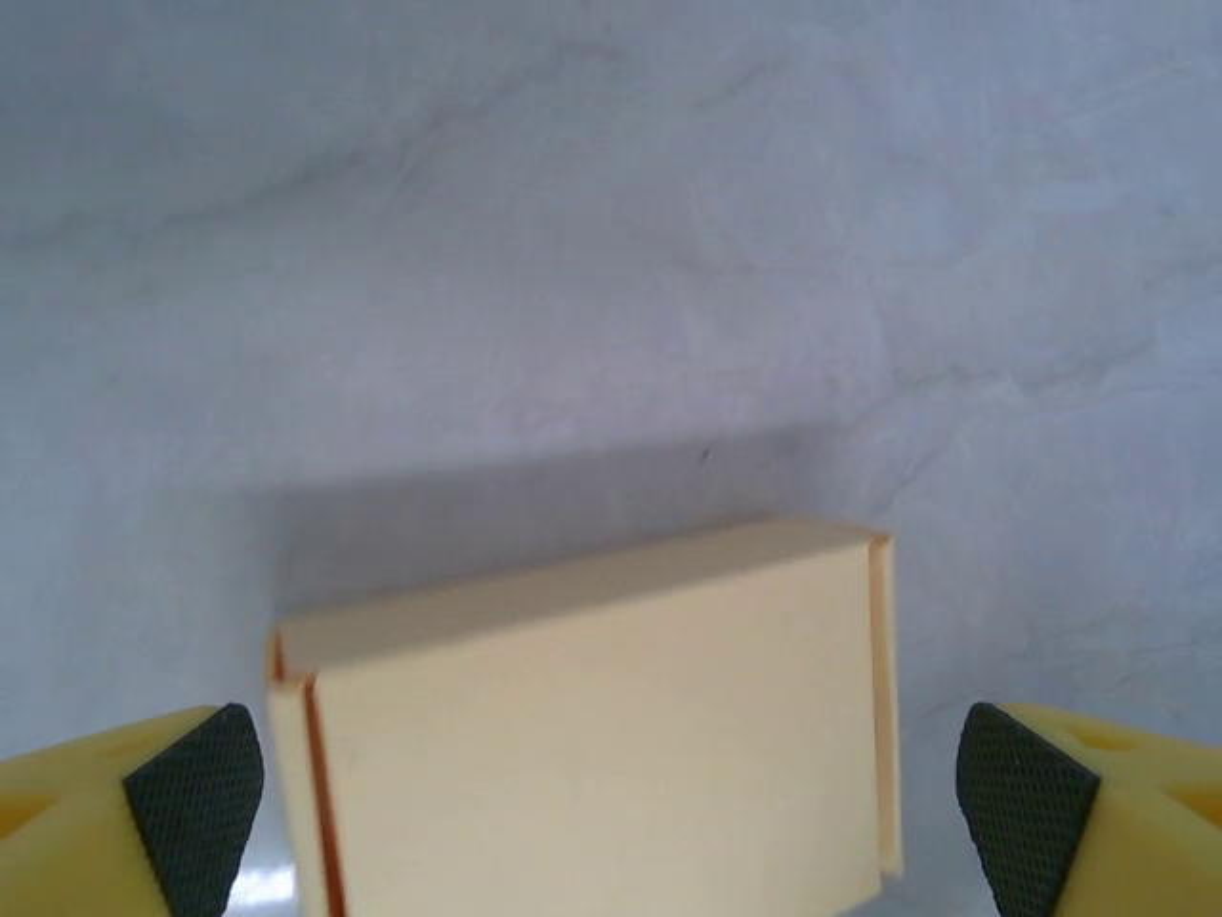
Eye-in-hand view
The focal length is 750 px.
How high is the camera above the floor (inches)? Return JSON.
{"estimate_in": 7.3}
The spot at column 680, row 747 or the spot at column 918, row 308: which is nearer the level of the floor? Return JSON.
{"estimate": "spot at column 918, row 308"}
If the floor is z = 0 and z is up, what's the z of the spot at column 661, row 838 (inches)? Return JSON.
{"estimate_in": 1.6}
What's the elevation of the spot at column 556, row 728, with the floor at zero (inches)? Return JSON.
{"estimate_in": 1.6}
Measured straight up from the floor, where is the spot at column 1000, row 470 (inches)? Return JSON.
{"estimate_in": 0.0}
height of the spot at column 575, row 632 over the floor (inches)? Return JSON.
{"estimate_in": 1.6}
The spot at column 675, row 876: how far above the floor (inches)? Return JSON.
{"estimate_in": 1.6}
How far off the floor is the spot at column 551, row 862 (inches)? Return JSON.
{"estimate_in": 1.6}
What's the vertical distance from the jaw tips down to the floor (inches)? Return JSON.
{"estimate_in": 4.2}
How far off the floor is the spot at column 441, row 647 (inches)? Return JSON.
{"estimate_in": 1.6}
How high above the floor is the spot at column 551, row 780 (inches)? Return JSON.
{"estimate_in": 1.6}
